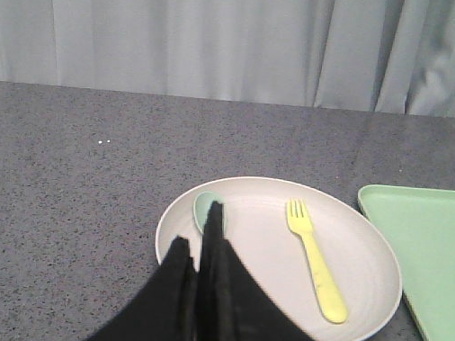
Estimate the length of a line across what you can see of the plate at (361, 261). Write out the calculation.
Real span ≈ 22.2 cm
Edge pixels: (180, 195), (397, 307)
Span in the image = sqrt((397 - 180)^2 + (307 - 195)^2) = 244 px
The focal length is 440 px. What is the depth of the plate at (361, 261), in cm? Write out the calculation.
Depth = focal length * real span / span in the image = 440 * 22.2 / 244 = 40.0 cm
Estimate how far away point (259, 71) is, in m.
0.74
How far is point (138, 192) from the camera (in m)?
0.51
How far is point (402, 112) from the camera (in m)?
0.78
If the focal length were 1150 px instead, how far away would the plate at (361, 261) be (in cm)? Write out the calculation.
Depth = focal length * real span / span in the image = 1150 * 22.2 / 244 = 104.6 cm
